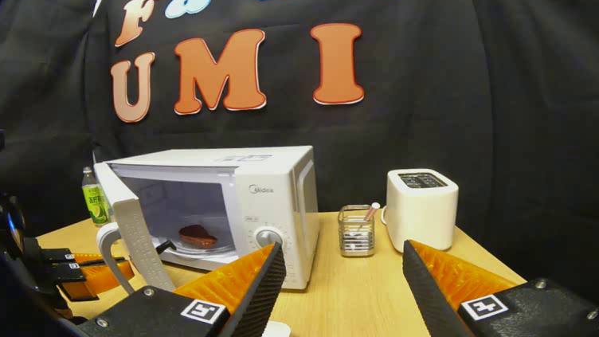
camera-to-microwave @ (262, 205) distance = 34.1 centimetres
the table @ (353, 309) to the surface at (203, 32) straight line = 98.7 centimetres
estimated depth of the surface at (314, 15) = 68.0 centimetres
the plate @ (202, 244) depth (from camera) = 48.8 centimetres
nearer of the small cup @ (357, 230) and the toaster @ (420, 208) = the toaster
camera depth of the surface at (212, 175) = 37.2 centimetres
the surface at (262, 292) depth estimate = 11.3 centimetres
nearer to lens (the surface at (537, 203) / the table @ (353, 309)) = the table @ (353, 309)
